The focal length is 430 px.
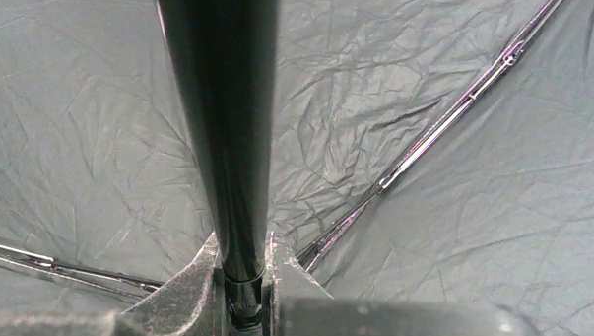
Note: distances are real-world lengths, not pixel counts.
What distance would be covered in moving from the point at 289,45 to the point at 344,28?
0.043m

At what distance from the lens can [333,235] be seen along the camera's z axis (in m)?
0.256

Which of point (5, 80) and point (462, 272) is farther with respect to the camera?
point (5, 80)

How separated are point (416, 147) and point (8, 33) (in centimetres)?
31.4

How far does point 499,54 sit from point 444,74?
45 millimetres

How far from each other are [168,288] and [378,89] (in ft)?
0.763

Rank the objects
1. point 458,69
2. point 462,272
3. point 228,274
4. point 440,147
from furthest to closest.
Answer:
point 458,69, point 440,147, point 462,272, point 228,274

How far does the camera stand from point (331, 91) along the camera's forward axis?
0.955ft

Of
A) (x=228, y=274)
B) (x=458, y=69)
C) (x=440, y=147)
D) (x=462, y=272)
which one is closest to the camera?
(x=228, y=274)

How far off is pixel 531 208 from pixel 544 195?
0.013 m

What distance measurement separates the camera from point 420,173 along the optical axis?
277 mm

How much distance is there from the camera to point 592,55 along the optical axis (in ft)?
1.031

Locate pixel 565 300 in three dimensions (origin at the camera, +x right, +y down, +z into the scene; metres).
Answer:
(0.157, 0.077, 0.253)

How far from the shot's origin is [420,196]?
0.896ft

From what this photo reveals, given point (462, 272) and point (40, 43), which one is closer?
point (462, 272)

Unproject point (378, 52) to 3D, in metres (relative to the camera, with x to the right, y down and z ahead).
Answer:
(0.057, -0.080, 0.306)

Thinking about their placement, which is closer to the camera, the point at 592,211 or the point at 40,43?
the point at 592,211

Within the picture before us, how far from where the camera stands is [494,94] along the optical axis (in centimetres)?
30.2

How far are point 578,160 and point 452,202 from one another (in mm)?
90

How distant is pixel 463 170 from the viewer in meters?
0.282

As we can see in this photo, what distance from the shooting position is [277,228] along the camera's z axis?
253mm

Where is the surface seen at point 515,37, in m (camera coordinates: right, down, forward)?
(0.156, -0.092, 0.317)

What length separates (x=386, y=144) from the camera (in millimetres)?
278
